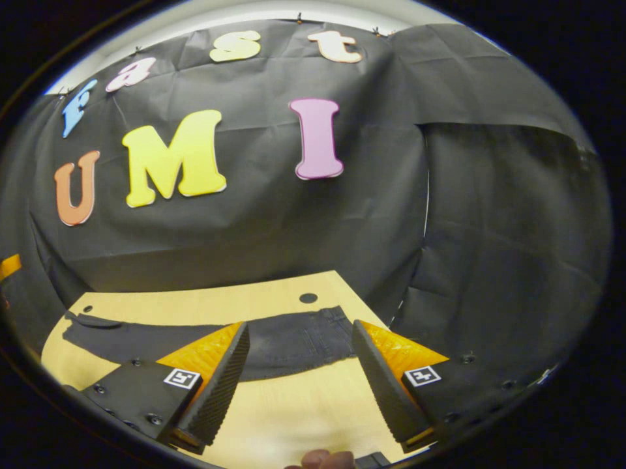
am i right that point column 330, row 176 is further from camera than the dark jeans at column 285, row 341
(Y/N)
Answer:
Y
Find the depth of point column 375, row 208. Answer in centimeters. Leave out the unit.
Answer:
71.3
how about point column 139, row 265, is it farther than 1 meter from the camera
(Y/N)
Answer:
N
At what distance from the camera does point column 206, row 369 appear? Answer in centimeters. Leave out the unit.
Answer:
7.0
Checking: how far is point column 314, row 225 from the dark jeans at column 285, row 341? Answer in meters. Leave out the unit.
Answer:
0.410
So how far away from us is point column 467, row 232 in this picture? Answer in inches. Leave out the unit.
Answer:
24.0
